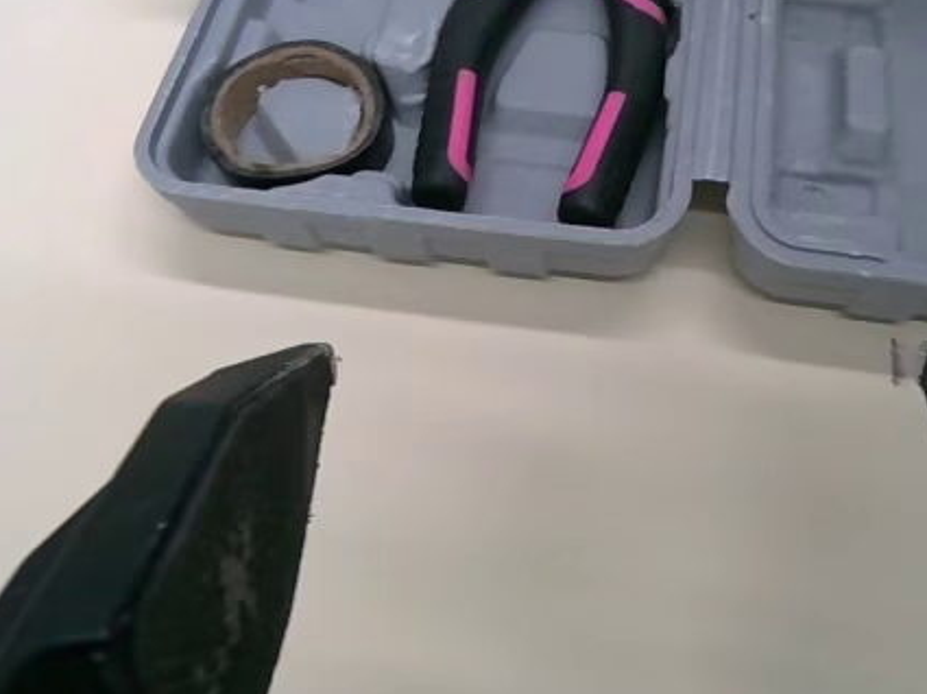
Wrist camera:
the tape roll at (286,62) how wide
My estimate is 4.4 cm.
